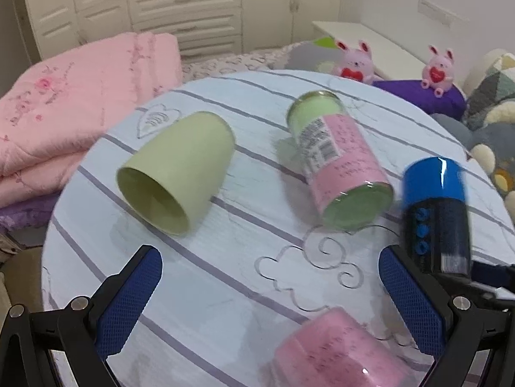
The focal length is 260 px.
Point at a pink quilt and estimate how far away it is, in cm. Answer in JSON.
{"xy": [107, 67], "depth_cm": 86.2}
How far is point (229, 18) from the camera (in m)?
1.66
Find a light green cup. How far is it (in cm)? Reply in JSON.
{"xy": [171, 178], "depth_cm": 18.1}
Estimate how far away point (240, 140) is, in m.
0.30
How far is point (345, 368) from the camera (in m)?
0.11
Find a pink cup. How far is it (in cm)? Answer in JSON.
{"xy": [339, 369], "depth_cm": 10.7}
